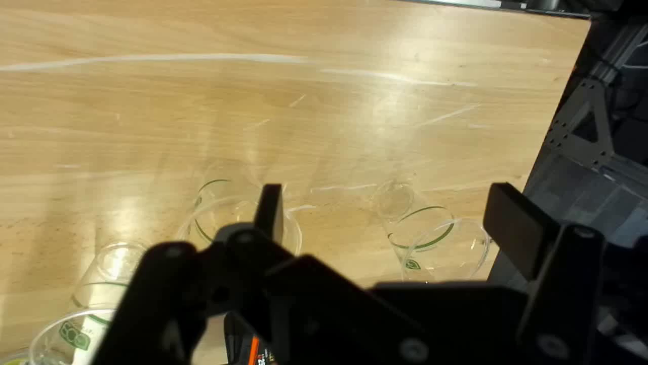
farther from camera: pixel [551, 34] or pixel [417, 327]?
pixel [551, 34]
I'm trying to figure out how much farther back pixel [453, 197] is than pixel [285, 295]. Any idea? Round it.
38 cm
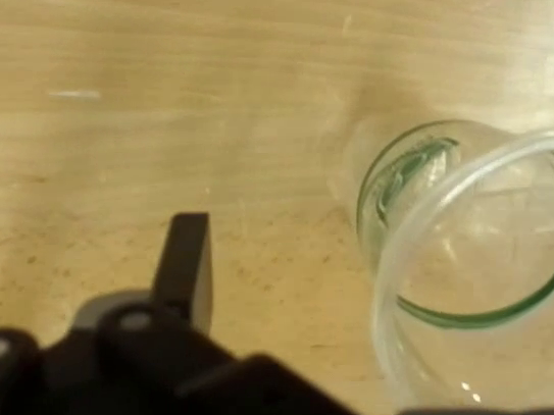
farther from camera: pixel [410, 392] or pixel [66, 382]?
pixel [410, 392]
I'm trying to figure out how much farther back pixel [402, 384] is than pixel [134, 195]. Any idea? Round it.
5 cm
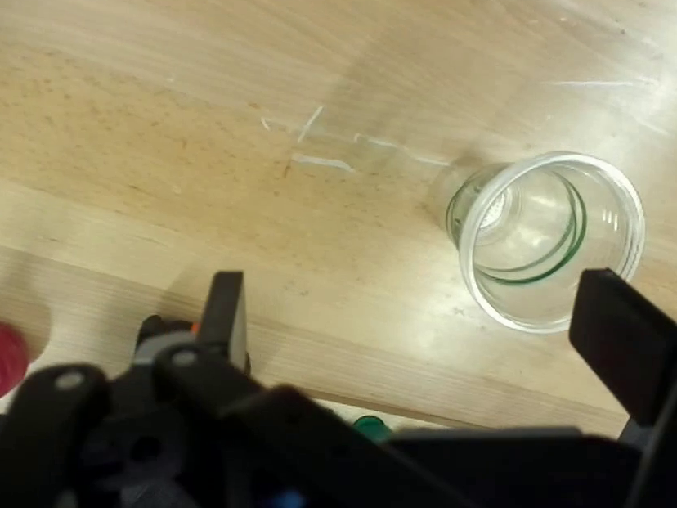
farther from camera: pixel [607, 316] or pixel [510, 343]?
pixel [510, 343]
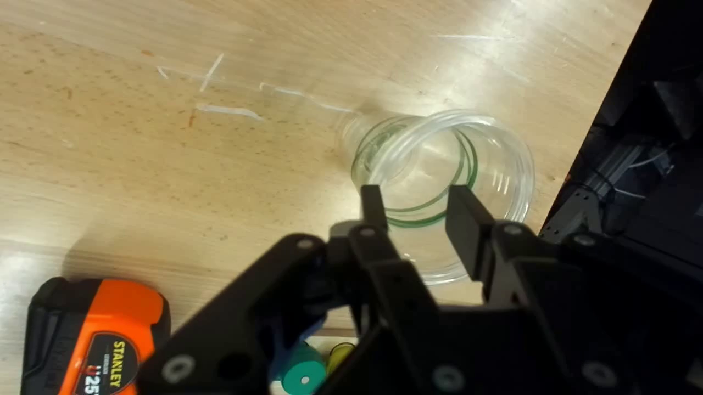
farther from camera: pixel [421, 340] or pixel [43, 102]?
pixel [43, 102]
